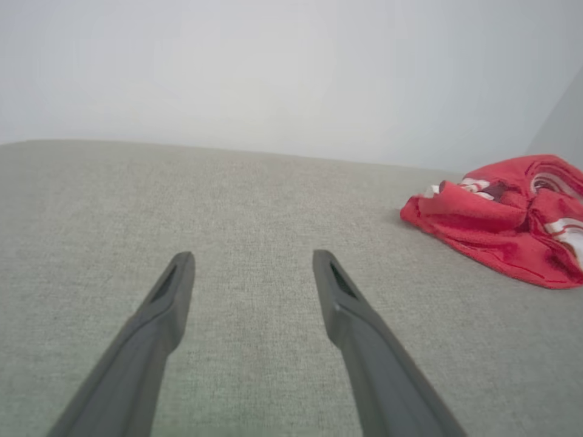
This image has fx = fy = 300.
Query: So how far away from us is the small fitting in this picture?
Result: can't see any small fitting
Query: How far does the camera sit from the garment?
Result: ~30.5 cm
